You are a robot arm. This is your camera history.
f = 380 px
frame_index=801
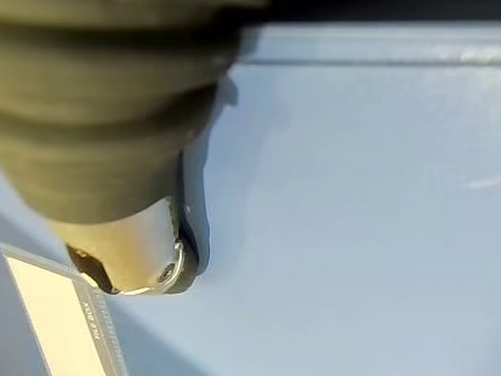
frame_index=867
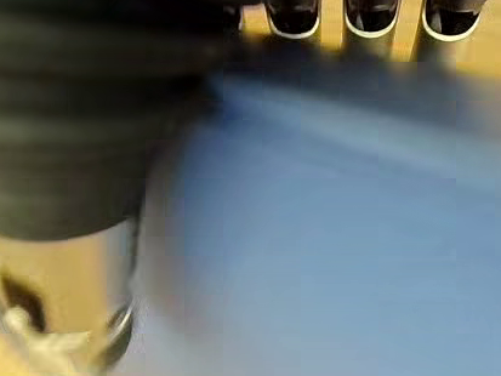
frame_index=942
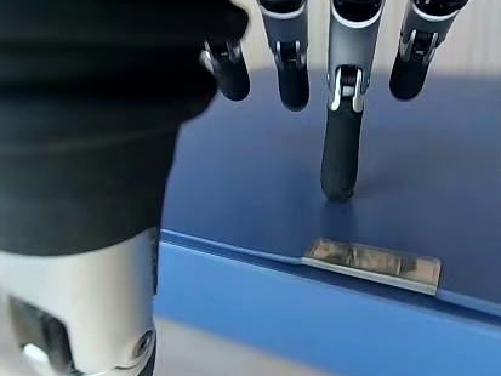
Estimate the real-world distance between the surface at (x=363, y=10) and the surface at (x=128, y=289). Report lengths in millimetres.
Roughly 89 mm
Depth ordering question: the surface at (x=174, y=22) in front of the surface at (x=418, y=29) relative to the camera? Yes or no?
Yes
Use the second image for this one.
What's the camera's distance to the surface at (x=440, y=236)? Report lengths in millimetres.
Roughly 64 mm
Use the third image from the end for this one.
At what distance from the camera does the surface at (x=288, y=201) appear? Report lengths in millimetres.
Roughly 79 mm
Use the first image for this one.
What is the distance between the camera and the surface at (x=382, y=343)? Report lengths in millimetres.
Roughly 81 mm
